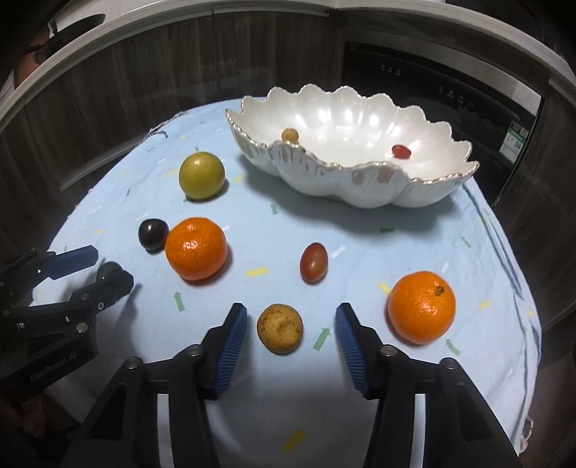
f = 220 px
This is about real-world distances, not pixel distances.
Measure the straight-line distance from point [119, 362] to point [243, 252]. I get 12.9 centimeters.
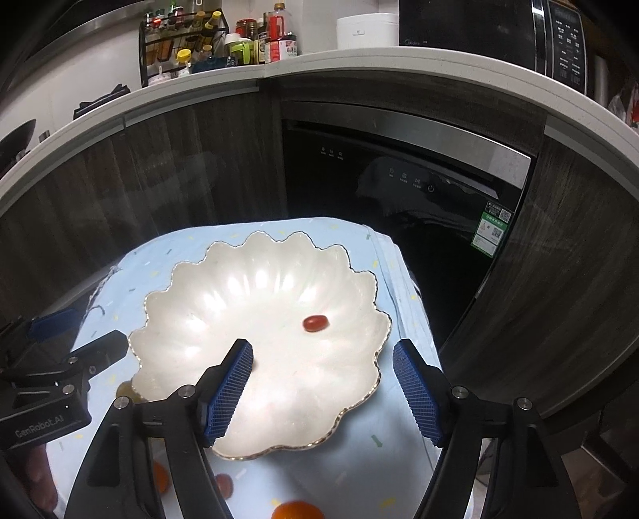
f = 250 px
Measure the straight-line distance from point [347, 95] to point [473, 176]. I get 28.5 centimeters.
